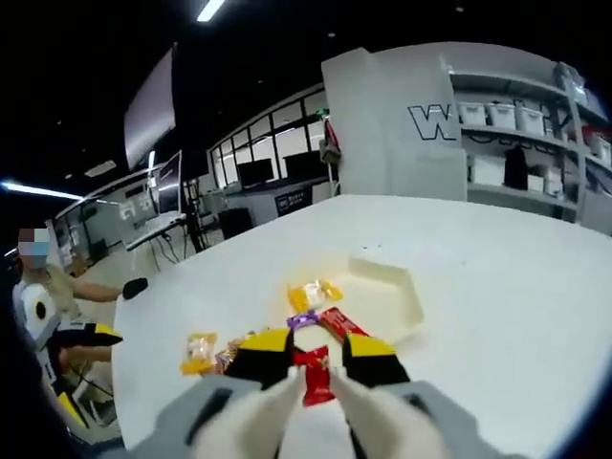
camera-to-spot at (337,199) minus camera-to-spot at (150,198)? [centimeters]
-352.3
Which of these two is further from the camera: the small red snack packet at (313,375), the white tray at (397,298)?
white tray
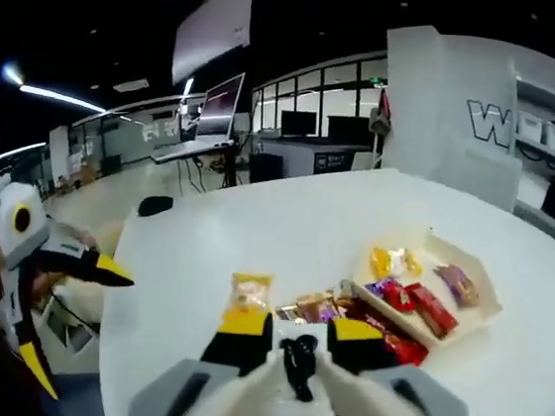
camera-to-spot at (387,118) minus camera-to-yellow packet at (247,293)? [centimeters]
187.4
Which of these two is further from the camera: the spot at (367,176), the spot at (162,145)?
spot at (162,145)
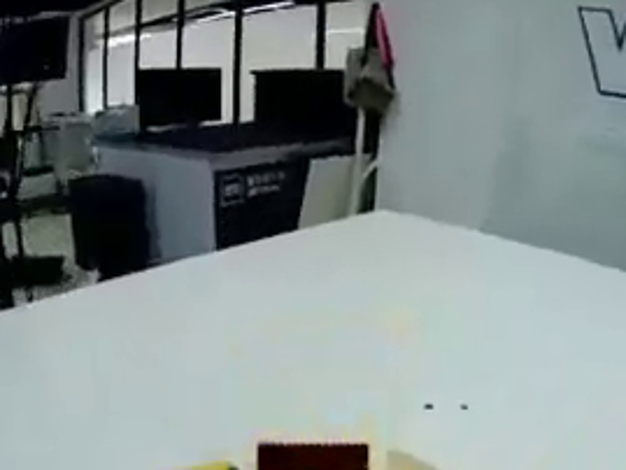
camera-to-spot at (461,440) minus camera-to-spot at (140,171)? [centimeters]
-205.3
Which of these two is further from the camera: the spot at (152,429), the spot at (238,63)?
spot at (238,63)
